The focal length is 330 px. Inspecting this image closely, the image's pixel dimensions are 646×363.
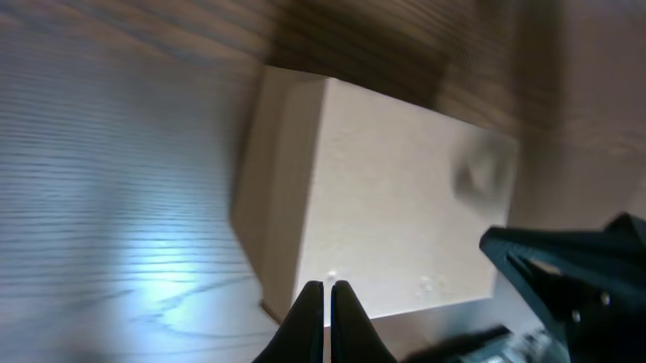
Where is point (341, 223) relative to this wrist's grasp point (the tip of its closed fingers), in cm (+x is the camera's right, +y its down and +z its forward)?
(1.0, -1.0, 9.1)

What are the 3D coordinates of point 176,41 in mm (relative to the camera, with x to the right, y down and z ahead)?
(-98, -91, 212)

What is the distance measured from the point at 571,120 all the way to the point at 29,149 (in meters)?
0.650

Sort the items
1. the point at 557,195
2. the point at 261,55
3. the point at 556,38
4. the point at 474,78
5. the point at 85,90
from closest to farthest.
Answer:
the point at 85,90 → the point at 261,55 → the point at 474,78 → the point at 556,38 → the point at 557,195

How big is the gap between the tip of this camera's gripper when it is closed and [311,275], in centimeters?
8.9

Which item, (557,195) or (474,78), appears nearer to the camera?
(474,78)

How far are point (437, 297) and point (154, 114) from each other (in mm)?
241

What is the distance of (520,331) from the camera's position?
71.7cm

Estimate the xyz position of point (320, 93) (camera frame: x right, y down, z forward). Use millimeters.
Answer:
(-3, -46, 168)

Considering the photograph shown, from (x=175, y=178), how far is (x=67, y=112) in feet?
0.251

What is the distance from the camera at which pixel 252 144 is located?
0.255m

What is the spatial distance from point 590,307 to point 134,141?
30.1 centimetres

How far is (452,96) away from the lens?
35.8 cm

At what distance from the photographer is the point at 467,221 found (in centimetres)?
25.1

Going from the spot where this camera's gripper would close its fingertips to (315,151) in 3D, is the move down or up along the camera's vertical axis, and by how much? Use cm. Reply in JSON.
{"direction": "up", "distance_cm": 4.9}

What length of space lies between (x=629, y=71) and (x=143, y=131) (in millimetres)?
721

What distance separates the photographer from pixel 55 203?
0.212 metres

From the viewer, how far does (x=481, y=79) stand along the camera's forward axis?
1.215 feet

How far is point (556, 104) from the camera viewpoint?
0.470m

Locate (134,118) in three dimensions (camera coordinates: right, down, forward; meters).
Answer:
(-0.128, -0.042, 0.217)

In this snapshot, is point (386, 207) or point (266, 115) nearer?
point (386, 207)

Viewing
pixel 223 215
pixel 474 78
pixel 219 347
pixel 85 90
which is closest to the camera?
pixel 85 90

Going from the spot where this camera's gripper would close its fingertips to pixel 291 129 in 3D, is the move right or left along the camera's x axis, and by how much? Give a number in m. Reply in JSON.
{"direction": "left", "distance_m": 0.020}

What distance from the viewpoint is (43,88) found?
188mm

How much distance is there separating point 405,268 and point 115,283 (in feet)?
0.722

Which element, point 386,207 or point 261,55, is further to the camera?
point 261,55

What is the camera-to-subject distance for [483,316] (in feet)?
1.995
